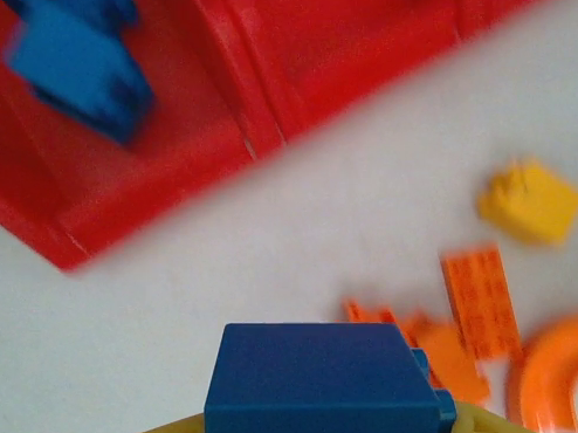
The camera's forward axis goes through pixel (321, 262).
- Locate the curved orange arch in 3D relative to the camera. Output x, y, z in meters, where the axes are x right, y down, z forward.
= (0.138, 0.049, 0.257)
